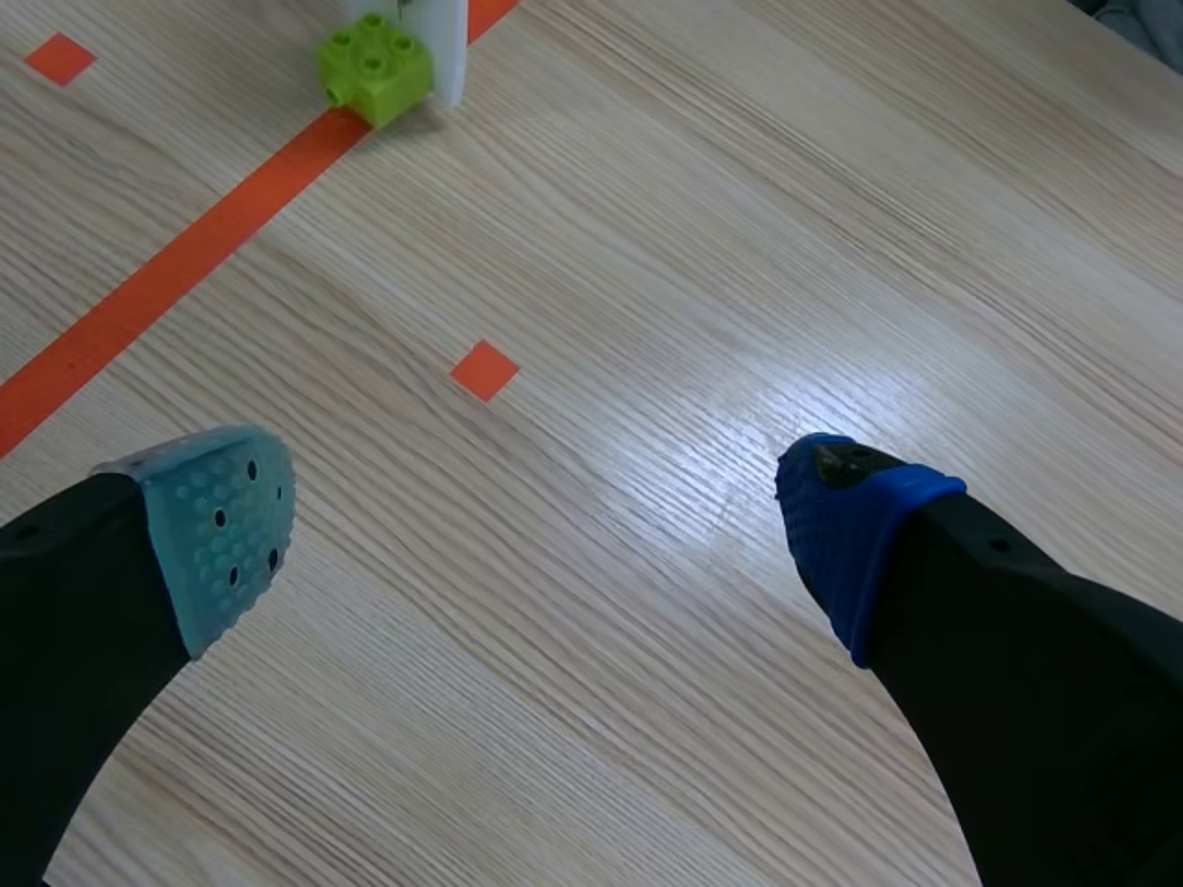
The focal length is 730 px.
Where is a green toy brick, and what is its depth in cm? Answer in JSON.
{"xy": [376, 69], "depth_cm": 28.9}
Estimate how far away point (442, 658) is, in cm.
24.9
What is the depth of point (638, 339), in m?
0.30
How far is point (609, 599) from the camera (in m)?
0.27
